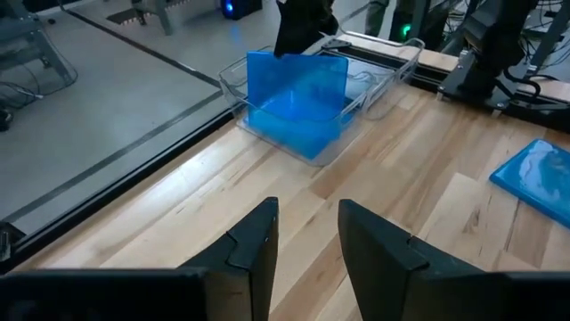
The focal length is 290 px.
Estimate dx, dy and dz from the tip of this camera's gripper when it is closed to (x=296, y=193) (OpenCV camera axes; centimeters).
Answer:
(0.5, 3.1, 36.1)

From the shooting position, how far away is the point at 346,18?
3491 mm

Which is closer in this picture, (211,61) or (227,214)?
(227,214)

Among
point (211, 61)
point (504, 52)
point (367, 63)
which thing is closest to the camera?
point (504, 52)

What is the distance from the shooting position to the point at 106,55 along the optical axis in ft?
10.589

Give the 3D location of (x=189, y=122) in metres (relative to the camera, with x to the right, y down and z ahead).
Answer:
(-0.764, -0.317, 2.248)

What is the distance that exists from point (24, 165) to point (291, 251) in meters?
2.510

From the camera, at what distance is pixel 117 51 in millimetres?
3304

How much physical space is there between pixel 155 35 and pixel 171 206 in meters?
3.781

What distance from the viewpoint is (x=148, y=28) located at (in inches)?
146.73

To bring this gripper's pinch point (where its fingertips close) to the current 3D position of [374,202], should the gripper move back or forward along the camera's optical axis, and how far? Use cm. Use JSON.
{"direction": "forward", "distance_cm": 33.6}

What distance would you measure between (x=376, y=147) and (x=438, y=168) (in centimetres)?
11.0

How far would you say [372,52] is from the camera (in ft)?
2.499

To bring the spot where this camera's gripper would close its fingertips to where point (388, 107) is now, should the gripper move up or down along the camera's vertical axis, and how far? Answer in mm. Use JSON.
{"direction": "up", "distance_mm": 138}

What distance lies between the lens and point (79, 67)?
3.077 metres

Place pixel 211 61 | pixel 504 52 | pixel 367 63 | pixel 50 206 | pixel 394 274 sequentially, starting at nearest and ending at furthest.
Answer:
pixel 394 274
pixel 504 52
pixel 367 63
pixel 50 206
pixel 211 61

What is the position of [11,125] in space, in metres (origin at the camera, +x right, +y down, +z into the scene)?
(-2.347, -0.322, 2.425)

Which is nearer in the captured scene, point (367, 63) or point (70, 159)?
point (367, 63)

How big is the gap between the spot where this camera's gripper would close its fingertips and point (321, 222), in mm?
329

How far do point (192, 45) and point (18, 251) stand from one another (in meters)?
3.254

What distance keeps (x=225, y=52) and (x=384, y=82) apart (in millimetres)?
2832

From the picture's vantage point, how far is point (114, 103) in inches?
99.26

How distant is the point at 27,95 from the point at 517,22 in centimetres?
357.4

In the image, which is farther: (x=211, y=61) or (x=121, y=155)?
(x=211, y=61)

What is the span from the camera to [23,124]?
94.94 inches

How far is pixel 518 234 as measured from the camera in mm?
390

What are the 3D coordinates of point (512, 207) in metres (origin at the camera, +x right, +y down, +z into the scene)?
(0.332, 0.065, 0.420)
